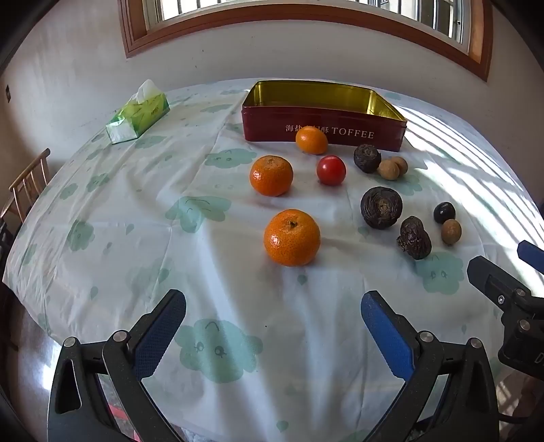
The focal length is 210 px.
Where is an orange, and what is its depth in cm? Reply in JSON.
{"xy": [291, 240], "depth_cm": 13.7}
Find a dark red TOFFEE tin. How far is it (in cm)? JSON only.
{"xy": [352, 115], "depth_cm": 22.5}
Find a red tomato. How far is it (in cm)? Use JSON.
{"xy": [331, 168], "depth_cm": 19.2}
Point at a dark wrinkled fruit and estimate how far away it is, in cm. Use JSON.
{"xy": [380, 203], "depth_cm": 16.3}
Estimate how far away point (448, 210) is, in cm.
16.0
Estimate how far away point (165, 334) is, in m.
0.080
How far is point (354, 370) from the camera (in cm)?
10.5
